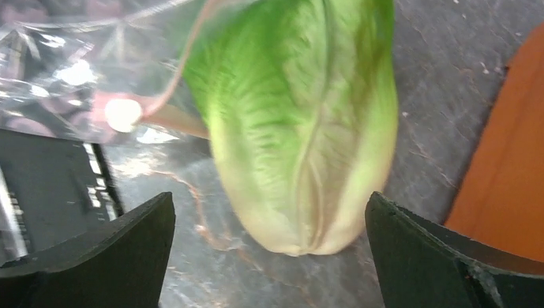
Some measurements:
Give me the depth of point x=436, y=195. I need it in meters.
approx. 0.245 m

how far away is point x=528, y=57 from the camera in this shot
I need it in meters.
approx. 0.218 m

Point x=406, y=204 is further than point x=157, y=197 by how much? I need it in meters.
approx. 0.108 m

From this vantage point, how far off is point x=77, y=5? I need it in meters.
approx. 0.252 m

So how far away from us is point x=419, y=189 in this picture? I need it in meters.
approx. 0.245 m

